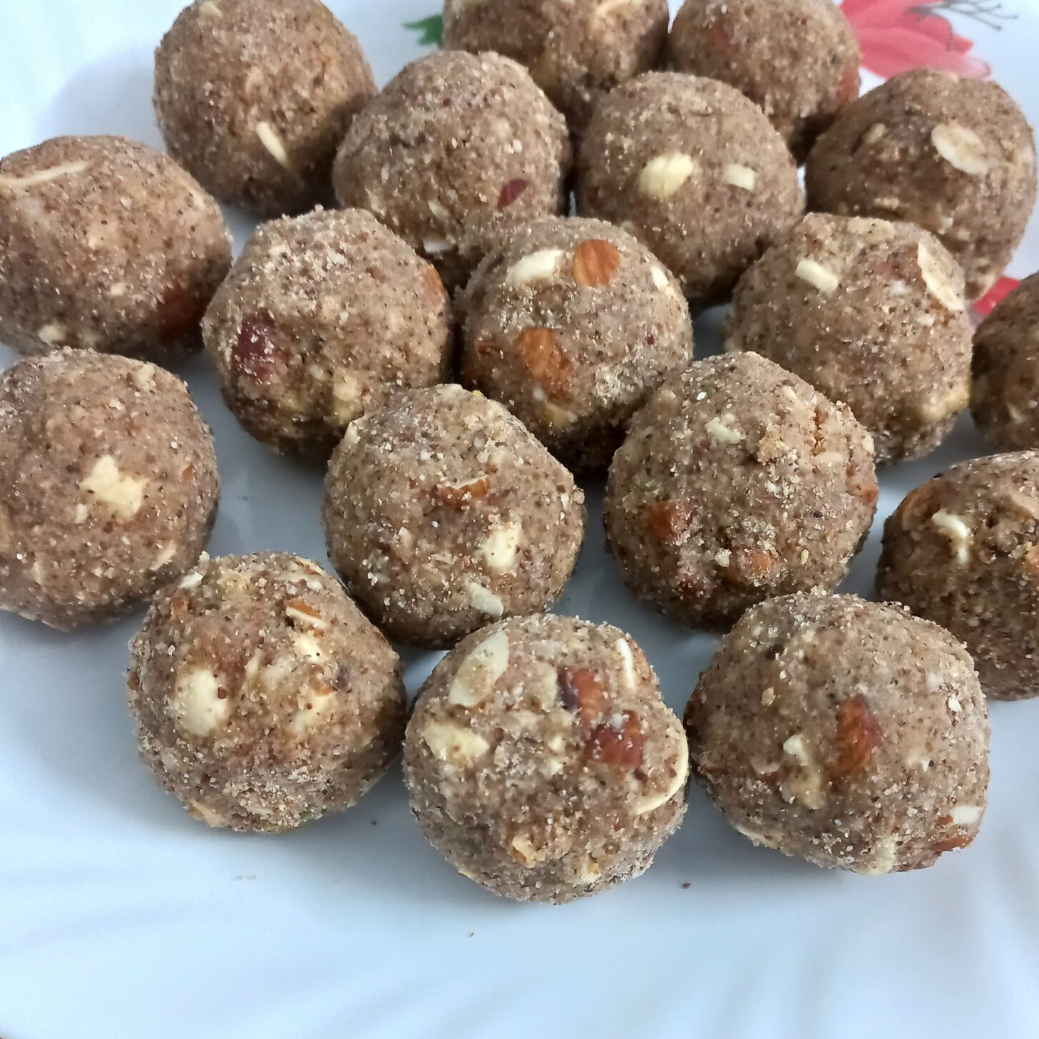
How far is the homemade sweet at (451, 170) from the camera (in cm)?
22.5
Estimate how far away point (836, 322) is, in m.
0.202
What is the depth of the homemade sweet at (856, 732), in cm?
17.4
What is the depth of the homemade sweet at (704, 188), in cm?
23.8
